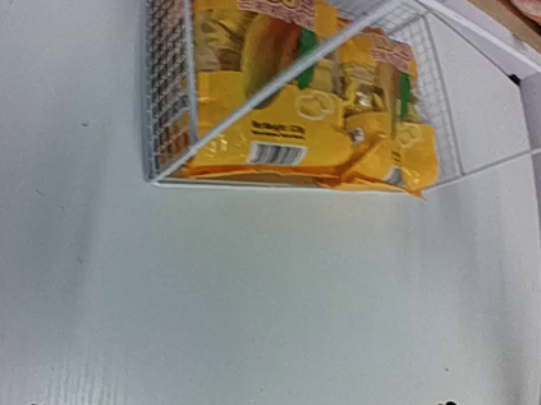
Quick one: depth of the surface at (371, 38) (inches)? Maybe 14.9 in.
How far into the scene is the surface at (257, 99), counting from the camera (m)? About 0.195 m.
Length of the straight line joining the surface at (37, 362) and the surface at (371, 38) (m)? Approximately 0.378 m.
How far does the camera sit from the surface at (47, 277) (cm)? Looks like 25.8 cm.
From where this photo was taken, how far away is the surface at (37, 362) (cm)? Close to 24.1 cm.
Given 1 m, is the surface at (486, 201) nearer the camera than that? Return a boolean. True
